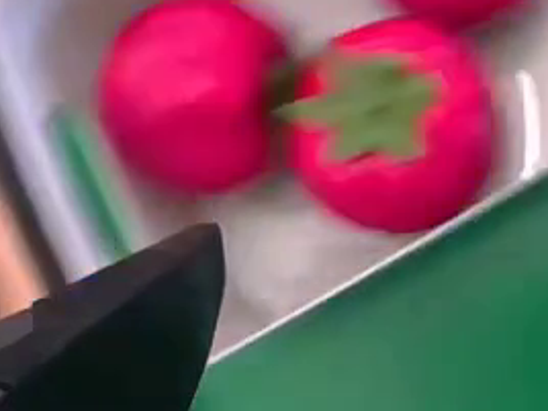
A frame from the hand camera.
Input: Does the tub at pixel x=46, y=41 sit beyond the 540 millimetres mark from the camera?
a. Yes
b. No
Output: b
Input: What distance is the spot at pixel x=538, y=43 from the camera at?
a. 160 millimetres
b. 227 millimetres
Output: b
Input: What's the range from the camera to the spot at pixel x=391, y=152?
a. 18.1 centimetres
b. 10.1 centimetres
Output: a
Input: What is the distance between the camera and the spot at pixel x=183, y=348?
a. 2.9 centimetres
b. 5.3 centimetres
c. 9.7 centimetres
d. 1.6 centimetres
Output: c
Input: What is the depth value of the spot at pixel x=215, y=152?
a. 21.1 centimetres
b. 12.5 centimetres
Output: a
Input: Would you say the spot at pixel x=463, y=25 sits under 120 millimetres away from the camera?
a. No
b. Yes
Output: a
